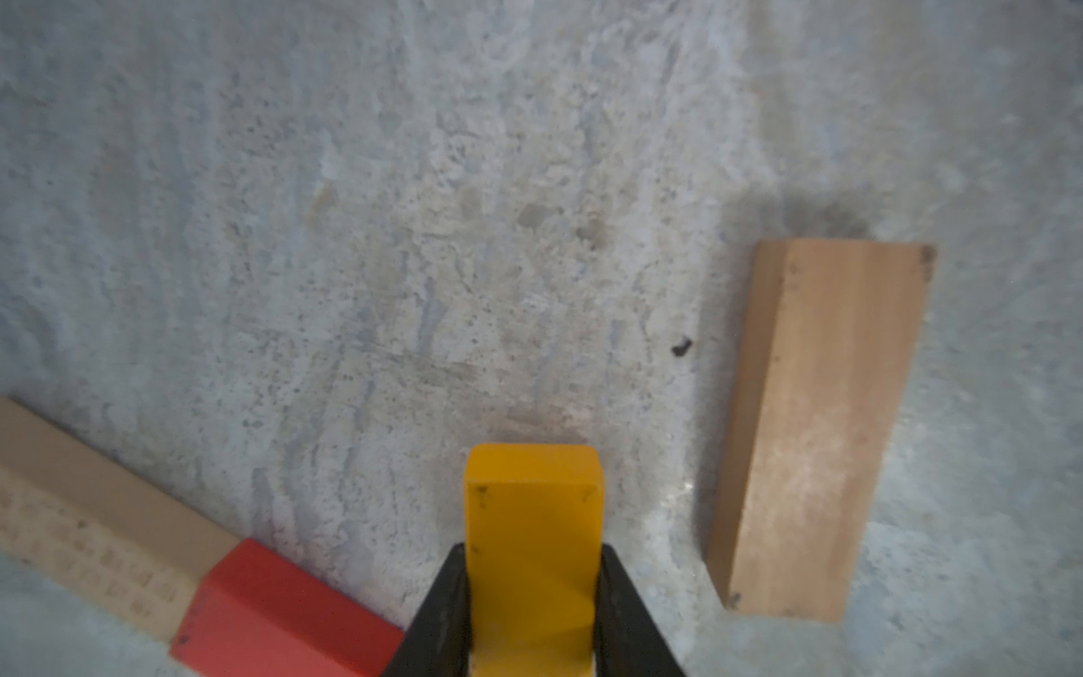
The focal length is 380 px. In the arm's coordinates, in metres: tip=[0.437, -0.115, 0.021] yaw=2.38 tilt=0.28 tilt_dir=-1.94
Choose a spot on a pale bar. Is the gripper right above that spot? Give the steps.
Pale bar: pixel (88, 517)
Where the gripper would land: (534, 559)
Offset right in the image: about -0.105 m
Offset up in the image: about 0.015 m
Image right, in the arm's axes = (cos(yaw), sin(yaw)) = (cos(2.38), sin(2.38)) = (-0.724, 0.690)
Image up, in the arm's axes = (-sin(yaw), cos(yaw)) = (-0.690, -0.724)
Move = offset right * image right + offset up * image up = -0.105 * (-0.724, 0.690) + 0.015 * (-0.690, -0.724) = (0.066, -0.083) m
Goal = tip + move = (0.437, -0.115) + (0.066, -0.083) = (0.503, -0.198) m
Distance to move = sqrt(0.066^2 + (-0.083)^2) = 0.106 m
Lined up (within 0.02 m)? 0.106 >= 0.02, so no
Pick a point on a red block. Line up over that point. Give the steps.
Red block: pixel (282, 609)
Where the gripper would land: (534, 559)
Offset right in the image: about -0.063 m
Offset up in the image: about -0.011 m
Image right, in the arm's axes = (cos(yaw), sin(yaw)) = (cos(2.38), sin(2.38)) = (-0.724, 0.690)
Image up, in the arm's axes = (-sin(yaw), cos(yaw)) = (-0.690, -0.724)
Move = offset right * image right + offset up * image up = -0.063 * (-0.724, 0.690) + (-0.011) * (-0.690, -0.724) = (0.053, -0.036) m
Goal = tip + move = (0.437, -0.115) + (0.053, -0.036) = (0.490, -0.151) m
Distance to move = sqrt(0.053^2 + (-0.036)^2) = 0.064 m
Lined up to begin with (within 0.02 m)? 0.064 >= 0.02, so no
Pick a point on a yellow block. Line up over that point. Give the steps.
Yellow block: pixel (533, 505)
Where the gripper would land: (534, 559)
Offset right in the image: about 0.002 m
Offset up in the image: about 0.025 m
Image right, in the arm's axes = (cos(yaw), sin(yaw)) = (cos(2.38), sin(2.38)) = (-0.724, 0.690)
Image up, in the arm's axes = (-sin(yaw), cos(yaw)) = (-0.690, -0.724)
Move = offset right * image right + offset up * image up = 0.002 * (-0.724, 0.690) + 0.025 * (-0.690, -0.724) = (-0.019, -0.017) m
Goal = tip + move = (0.437, -0.115) + (-0.019, -0.017) = (0.418, -0.132) m
Distance to move = sqrt((-0.019)^2 + (-0.017)^2) = 0.025 m
Lined up to begin with (within 0.02 m)? 0.025 >= 0.02, so no
